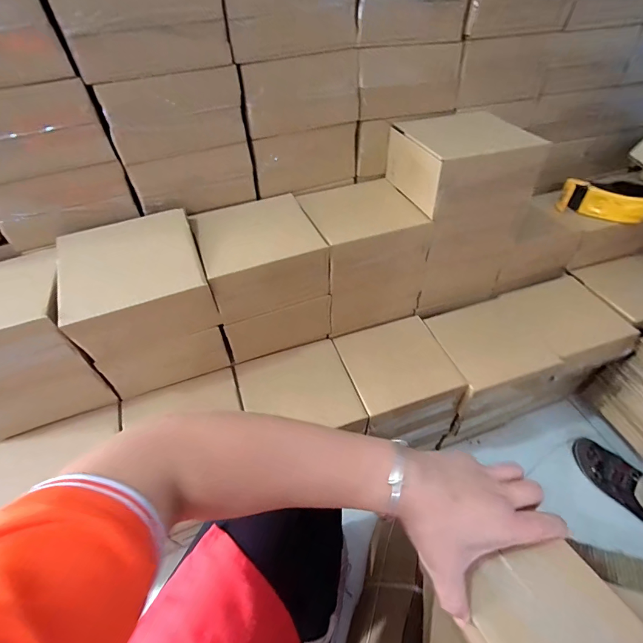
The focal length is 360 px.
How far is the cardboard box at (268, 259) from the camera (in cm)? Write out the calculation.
Edges: (207, 279), (327, 245)
Physical size ≈ 22.5 cm
Size in the image = √((327 − 207)² + (279 − 245)²) = 125 px
Distance from the camera = focal length × physical size / size in the image = 360 × 22.5 / 125 = 64.8 cm
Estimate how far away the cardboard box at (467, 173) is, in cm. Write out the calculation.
Edges: (385, 178), (549, 152)
Physical size ≈ 30.5 cm
Size in the image = √((549 − 385)² + (178 − 152)²) = 166 px
Distance from the camera = focal length × physical size / size in the image = 360 × 30.5 / 166 = 66.1 cm
